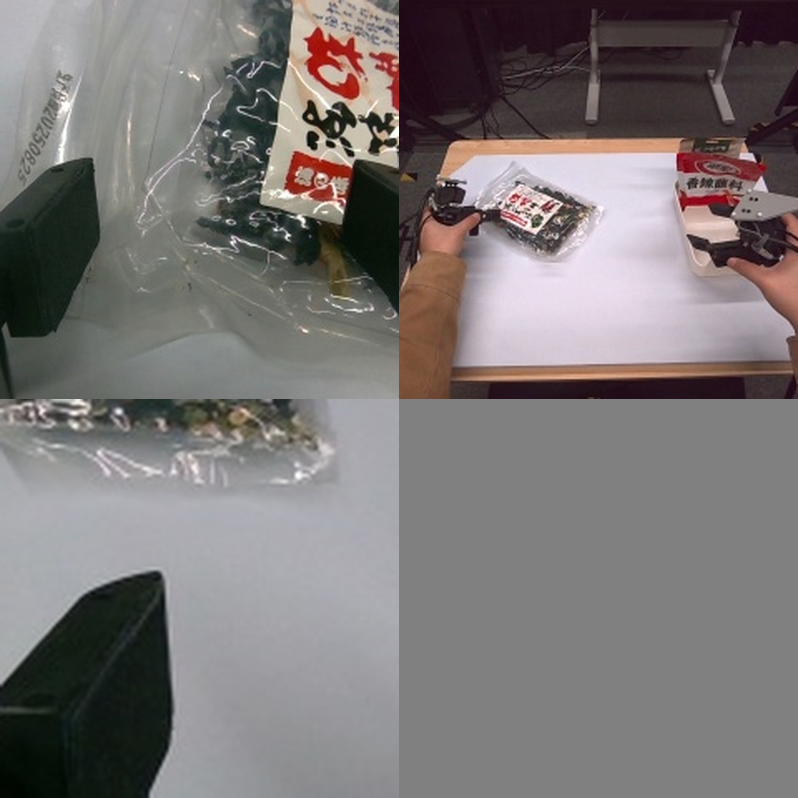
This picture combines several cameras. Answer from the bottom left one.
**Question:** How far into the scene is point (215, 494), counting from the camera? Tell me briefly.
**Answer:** The depth of point (215, 494) is 13.7 inches.

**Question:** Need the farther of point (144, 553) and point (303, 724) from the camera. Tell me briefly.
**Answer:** Seen from the camera, of point (144, 553) and point (303, 724) the further one is point (144, 553).

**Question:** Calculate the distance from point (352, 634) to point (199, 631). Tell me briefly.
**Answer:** Point (352, 634) and point (199, 631) are 2.6 inches apart.

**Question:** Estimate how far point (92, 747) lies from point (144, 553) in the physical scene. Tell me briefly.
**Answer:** The distance separating point (144, 553) and point (92, 747) is roughly 10.0 inches.

